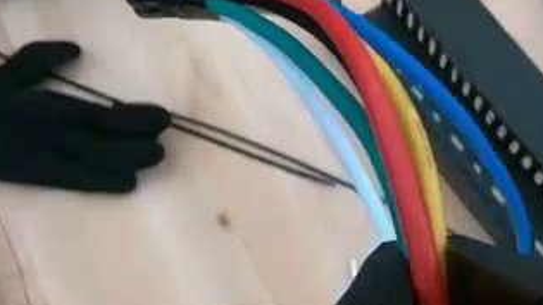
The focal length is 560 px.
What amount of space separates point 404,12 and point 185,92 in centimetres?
18.3

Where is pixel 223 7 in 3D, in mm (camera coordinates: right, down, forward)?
(-11, -34, 137)

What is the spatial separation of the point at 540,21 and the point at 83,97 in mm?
370

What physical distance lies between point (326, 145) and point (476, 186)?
115 mm

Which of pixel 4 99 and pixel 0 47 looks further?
pixel 0 47

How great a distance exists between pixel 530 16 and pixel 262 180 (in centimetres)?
25.6

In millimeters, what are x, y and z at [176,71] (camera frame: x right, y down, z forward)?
(-72, -63, 457)

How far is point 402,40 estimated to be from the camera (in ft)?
1.43

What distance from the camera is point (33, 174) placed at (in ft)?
1.42

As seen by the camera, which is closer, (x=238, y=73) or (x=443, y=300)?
(x=443, y=300)

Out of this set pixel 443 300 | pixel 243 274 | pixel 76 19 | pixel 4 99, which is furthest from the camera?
pixel 76 19

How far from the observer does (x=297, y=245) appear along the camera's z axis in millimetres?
398

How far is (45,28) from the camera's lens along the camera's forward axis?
0.49m

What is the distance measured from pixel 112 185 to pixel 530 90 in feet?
1.04

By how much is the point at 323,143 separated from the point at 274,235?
77mm

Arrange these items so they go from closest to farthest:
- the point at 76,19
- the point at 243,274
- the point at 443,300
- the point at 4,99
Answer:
the point at 443,300 < the point at 243,274 < the point at 4,99 < the point at 76,19

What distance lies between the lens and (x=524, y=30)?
429mm

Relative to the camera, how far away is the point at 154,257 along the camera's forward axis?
410mm

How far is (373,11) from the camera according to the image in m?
0.45

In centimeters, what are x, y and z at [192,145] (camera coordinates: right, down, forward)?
(-5.7, -0.5, 43.5)

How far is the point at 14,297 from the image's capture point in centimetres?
41.5

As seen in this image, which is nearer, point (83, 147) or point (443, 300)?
point (443, 300)

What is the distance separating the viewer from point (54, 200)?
43.5cm
